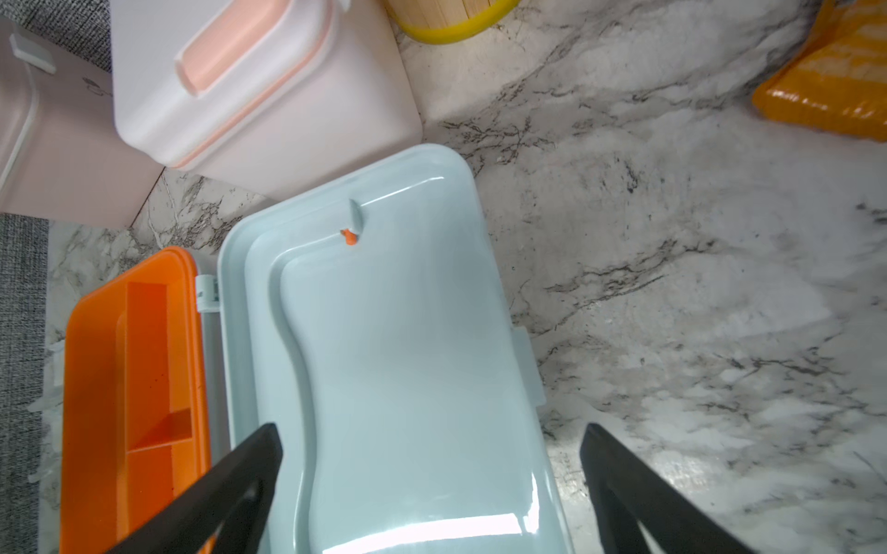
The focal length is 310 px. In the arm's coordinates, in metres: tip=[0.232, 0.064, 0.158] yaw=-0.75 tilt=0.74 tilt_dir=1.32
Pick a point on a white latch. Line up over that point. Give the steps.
White latch: at (204, 281)
Spot straight below the gripper: (483, 403)
Gap right in the image ≈ -0.166 m
Gap up in the image ≈ 0.058 m
Image right, in the arm's axes = (cos(yaw), sin(yaw)) = (cos(-0.75), sin(-0.75)) = (0.732, -0.682)
Image up, in the arm's axes = (-sin(yaw), cos(yaw)) = (0.682, 0.732)
Move = gap right * image right + gap up * image up = -0.166 * (0.732, -0.682) + 0.058 * (0.682, 0.732) = (-0.082, 0.156) m
Goal = tip + move = (0.232, 0.064) + (-0.082, 0.156) = (0.150, 0.220) m
Distance to move = sqrt((-0.082)^2 + 0.156^2) = 0.176 m
Lined up before moving (within 0.02 m)? 0.176 >= 0.02, so no
